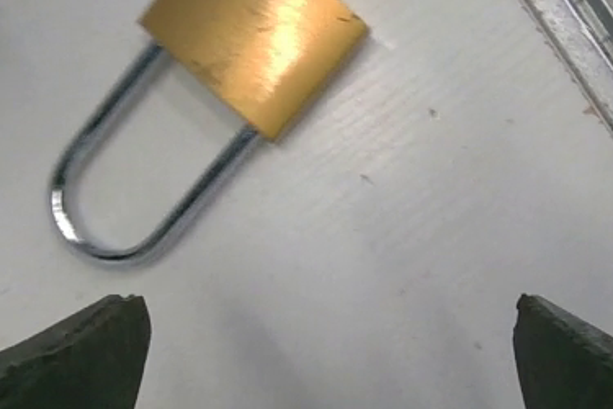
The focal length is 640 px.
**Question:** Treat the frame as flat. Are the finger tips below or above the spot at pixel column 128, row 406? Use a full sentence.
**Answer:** In the frame, the finger tips are above the spot at pixel column 128, row 406.

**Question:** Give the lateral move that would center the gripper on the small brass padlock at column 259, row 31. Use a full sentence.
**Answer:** Centering the tool tip on the small brass padlock calls for a sideways translation of 0.021 m left.

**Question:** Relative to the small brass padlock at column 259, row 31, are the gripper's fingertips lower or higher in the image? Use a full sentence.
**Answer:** In the image, the gripper's fingertips appear lower than the small brass padlock at column 259, row 31.

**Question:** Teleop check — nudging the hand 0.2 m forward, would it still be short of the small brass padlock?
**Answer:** Nope

